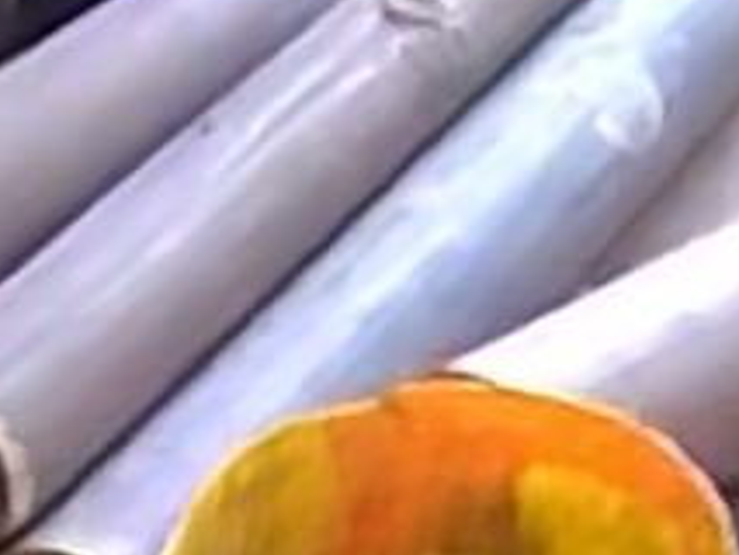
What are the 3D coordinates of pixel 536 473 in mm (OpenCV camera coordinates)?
(47, 55, 714)

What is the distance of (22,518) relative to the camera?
711 millimetres

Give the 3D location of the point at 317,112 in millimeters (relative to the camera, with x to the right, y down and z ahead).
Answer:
(-17, -55, 830)

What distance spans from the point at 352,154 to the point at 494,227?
5.4cm

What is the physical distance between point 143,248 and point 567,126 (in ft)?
0.599

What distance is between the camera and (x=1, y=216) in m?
0.786

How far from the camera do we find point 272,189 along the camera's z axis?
80.3 cm

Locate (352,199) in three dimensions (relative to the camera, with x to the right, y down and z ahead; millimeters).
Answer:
(-6, -26, 833)

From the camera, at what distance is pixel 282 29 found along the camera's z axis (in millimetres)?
841

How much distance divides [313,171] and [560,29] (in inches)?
5.48

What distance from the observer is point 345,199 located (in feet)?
2.725

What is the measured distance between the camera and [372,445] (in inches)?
28.21

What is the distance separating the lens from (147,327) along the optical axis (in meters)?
0.759

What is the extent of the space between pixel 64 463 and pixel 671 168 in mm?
285

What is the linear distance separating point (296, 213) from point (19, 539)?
0.537 feet

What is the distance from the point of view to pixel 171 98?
2.688ft

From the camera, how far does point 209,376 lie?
0.747m

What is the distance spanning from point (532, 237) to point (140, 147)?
139 mm
